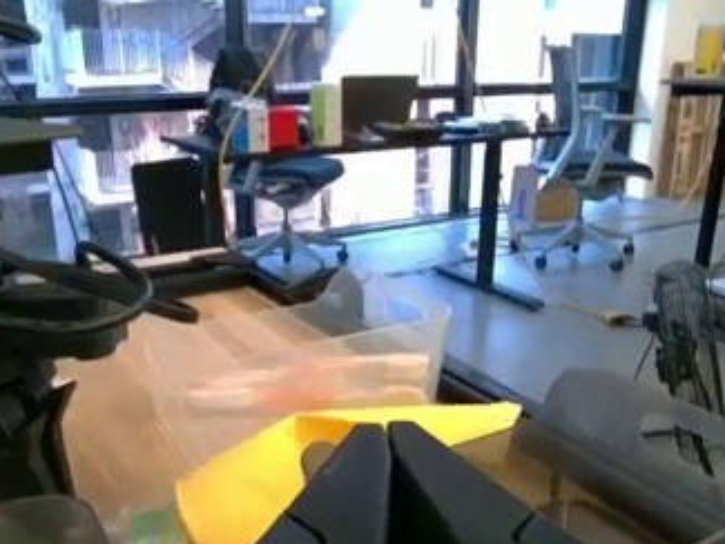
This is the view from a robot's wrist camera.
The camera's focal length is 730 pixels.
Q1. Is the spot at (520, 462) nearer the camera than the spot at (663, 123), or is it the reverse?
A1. spot at (520, 462)

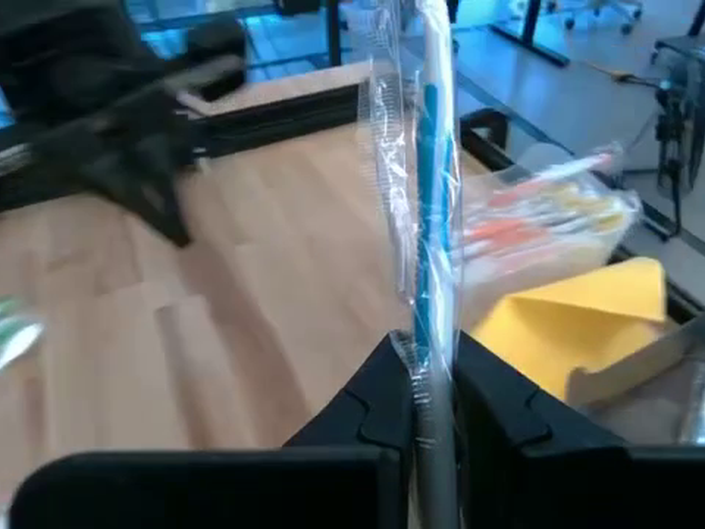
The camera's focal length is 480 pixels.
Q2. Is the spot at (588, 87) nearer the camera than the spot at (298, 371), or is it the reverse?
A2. spot at (298, 371)

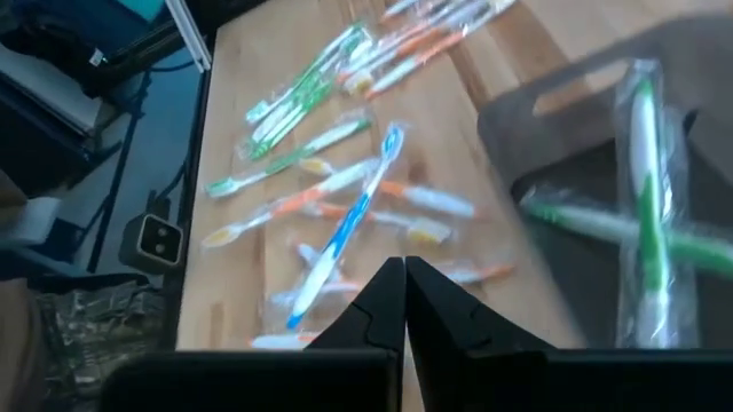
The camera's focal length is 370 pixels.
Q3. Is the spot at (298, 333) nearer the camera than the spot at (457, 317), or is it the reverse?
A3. spot at (457, 317)

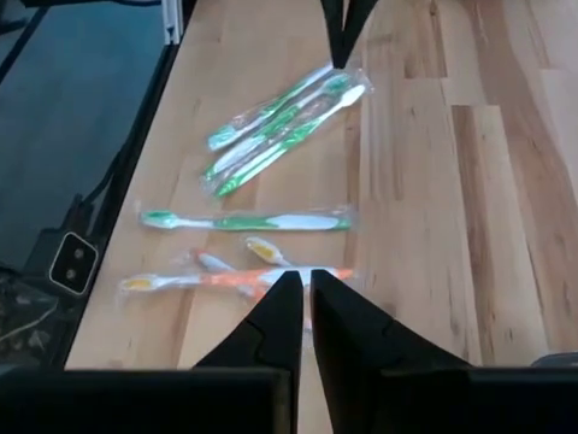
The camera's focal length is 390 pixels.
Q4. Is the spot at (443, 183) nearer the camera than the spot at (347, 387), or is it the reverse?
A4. spot at (347, 387)

